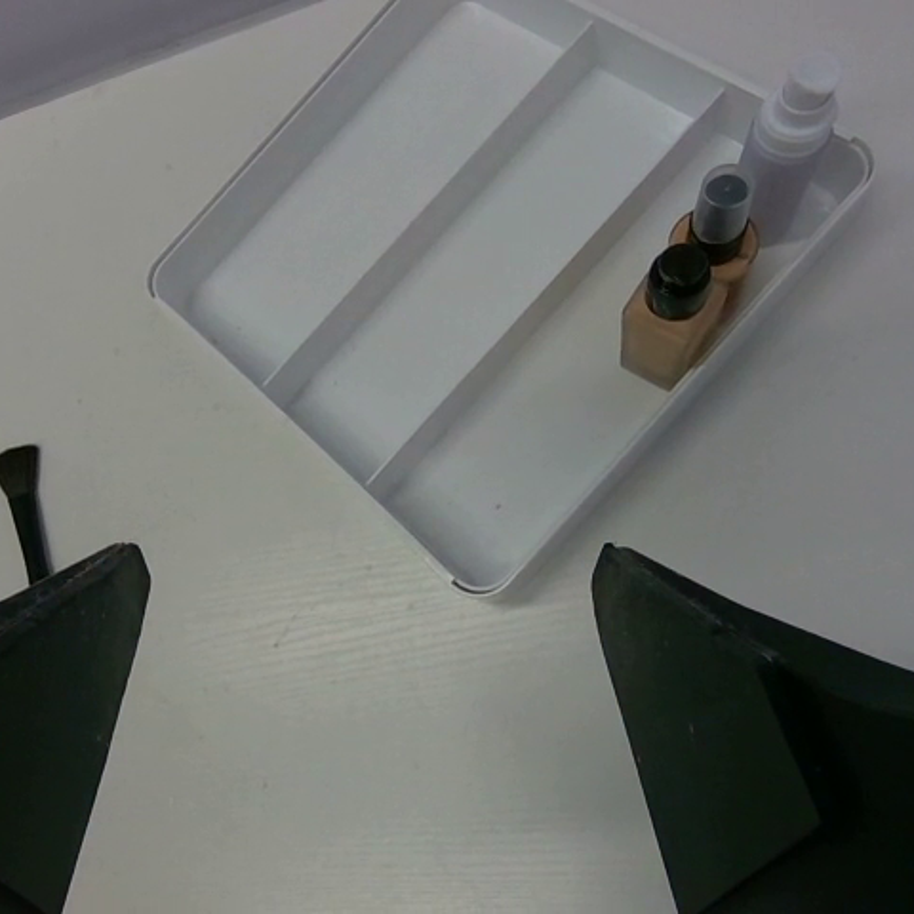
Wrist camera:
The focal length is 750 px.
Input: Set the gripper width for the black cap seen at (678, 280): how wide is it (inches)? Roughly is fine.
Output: I'd put it at 1 inch.
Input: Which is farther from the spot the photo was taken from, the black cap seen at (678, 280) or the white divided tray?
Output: The white divided tray lies farther out.
